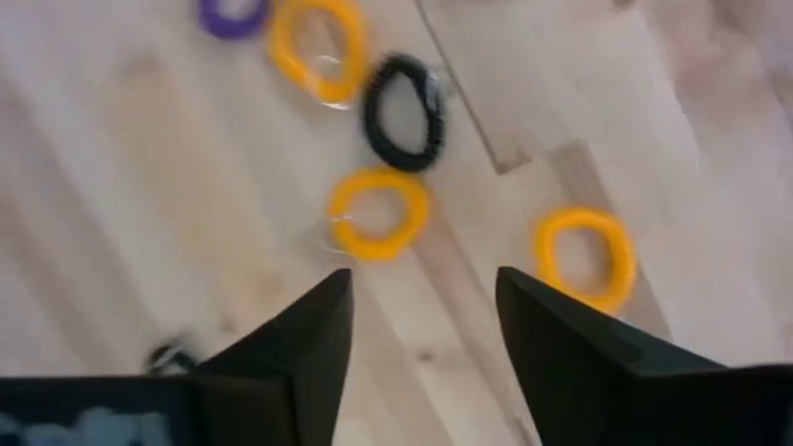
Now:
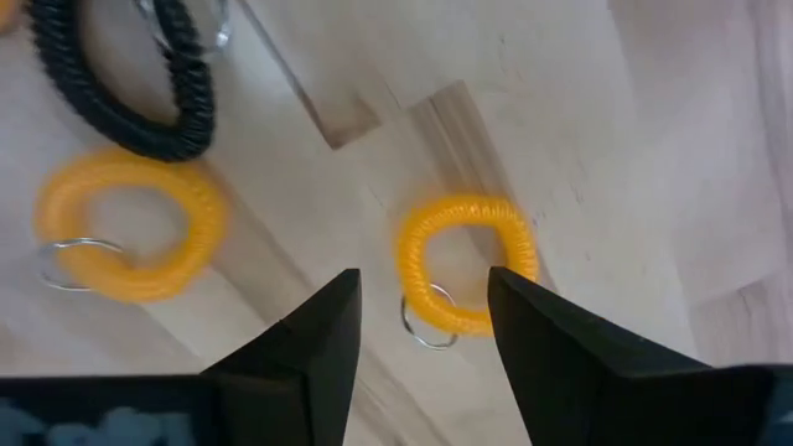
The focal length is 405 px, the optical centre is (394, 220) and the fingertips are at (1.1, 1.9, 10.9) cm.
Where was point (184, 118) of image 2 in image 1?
[425, 148]
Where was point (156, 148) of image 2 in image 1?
[406, 164]
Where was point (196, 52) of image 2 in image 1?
[438, 114]
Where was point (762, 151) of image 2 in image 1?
out of view
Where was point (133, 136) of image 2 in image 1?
[392, 157]
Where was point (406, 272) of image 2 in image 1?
[539, 260]
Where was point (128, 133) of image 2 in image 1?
[390, 155]
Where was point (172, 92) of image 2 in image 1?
[423, 133]
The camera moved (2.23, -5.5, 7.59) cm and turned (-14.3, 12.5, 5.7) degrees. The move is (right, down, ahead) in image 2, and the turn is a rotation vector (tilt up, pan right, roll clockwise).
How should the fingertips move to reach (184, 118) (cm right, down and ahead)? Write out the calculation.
Match in image 1: (425, 148)
Lens distortion: small
Corrected for the turn = (425, 148) rotated by (14.3, -12.5, -5.7) degrees = (321, 37)
Disparity in x = 321 - 184 = 137 px
Pixels from centre = 321 - 394 = -73 px
Depth = (focal length × move right - pixels from centre × move ahead) / disparity = (405 × 2.23 - (-73) × 7.59) / 137 = (903.15 - (-554.07)) / 137 = 1457.22 / 137 = 10.6 cm
Right of the camera = (x - centre x) × depth / focal length = (184 - 394) × 10.6 / 405 = -5.5 cm
Down from the camera = (y - centre y) × depth / focal length = (118 - 220) × 10.6 / 405 = -2.7 cm
From the fingertips = (right, down, depth) - fingertips = (-5.5, -2.7, 10.6) - (1.1, 1.9, 10.9) = (-6.6, -4.6, -0.3) cm
Would the fingertips close on that exact spot? no
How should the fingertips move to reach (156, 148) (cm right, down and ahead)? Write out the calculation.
Match in image 1: (406, 164)
Lens distortion: small
Corrected for the turn = (406, 164) rotated by (14.3, -12.5, -5.7) degrees = (302, 56)
Disparity in x = 302 - 156 = 146 px
Pixels from centre = 302 - 394 = -92 px
Depth = (focal length × move right - pixels from centre × move ahead) / disparity = (405 × 2.23 - (-92) × 7.59) / 146 = (903.15 - (-698.28)) / 146 = 1601.43 / 146 = 11.0 cm
Right of the camera = (x - centre x) × depth / focal length = (156 - 394) × 11.0 / 405 = -6.5 cm
Down from the camera = (y - centre y) × depth / focal length = (148 - 220) × 11.0 / 405 = -2.0 cm
From the fingertips = (right, down, depth) - fingertips = (-6.5, -2.0, 11.0) - (1.1, 1.9, 10.9) = (-7.6, -3.9, 0.1) cm
Would the fingertips close on that exact spot? no
